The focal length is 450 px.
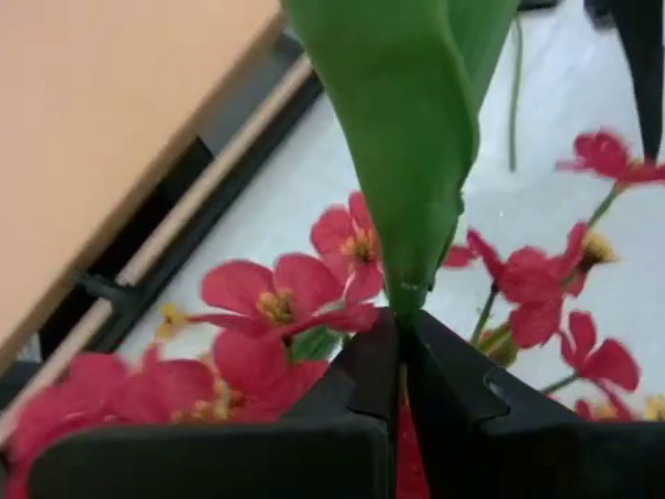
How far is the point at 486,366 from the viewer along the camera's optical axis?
0.239ft

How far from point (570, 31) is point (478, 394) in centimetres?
53.6

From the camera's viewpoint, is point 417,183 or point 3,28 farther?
point 3,28

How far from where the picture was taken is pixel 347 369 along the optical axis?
0.243 ft

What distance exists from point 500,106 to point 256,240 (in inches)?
11.12

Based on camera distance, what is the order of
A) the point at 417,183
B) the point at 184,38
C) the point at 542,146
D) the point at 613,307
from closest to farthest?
the point at 417,183, the point at 613,307, the point at 542,146, the point at 184,38

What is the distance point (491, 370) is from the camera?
0.07 meters

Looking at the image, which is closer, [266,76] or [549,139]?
[549,139]

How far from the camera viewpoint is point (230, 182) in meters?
0.45

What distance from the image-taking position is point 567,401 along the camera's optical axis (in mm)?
360

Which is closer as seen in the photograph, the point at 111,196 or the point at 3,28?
the point at 111,196

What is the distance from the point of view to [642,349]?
1.200ft

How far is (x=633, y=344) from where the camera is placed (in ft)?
1.21

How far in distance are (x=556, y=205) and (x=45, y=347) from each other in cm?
48.9

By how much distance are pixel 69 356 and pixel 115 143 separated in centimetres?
20.7

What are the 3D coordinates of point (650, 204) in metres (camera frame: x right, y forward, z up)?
(0.301, 0.403, 0.043)

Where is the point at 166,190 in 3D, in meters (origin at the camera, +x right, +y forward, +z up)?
(-0.165, 0.462, 0.059)

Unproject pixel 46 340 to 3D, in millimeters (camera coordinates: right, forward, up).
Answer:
(-258, 419, -82)

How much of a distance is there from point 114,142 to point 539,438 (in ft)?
1.62

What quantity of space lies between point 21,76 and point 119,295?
0.919 feet

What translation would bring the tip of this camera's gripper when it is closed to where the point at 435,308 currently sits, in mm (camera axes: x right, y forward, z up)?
(76, 290, -33)

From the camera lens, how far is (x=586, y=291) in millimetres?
386

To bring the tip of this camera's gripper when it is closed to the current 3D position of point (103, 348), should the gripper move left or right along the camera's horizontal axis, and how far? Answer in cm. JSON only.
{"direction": "left", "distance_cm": 22.0}

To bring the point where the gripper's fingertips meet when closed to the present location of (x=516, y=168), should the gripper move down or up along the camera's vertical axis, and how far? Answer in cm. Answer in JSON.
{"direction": "up", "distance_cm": 10.0}

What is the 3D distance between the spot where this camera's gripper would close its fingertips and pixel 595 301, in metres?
0.35

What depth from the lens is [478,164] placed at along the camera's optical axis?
1.427 feet

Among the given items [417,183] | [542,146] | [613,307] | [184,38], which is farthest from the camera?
[184,38]
